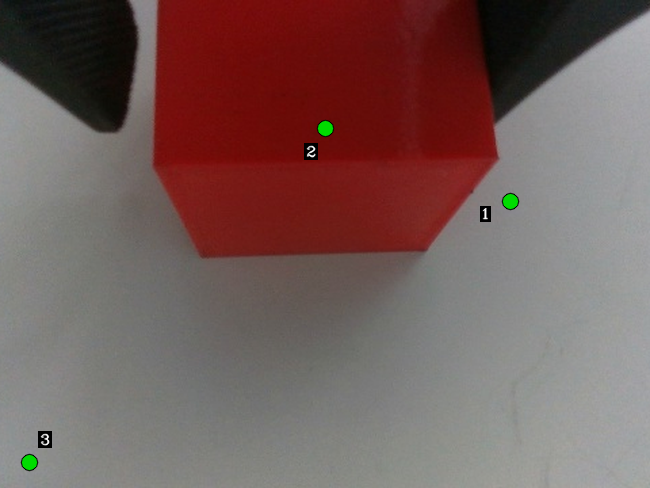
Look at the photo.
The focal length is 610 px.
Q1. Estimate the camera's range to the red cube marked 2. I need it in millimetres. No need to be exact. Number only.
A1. 94

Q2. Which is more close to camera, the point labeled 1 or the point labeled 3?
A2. point labeled 3

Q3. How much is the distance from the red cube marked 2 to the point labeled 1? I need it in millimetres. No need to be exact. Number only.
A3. 69

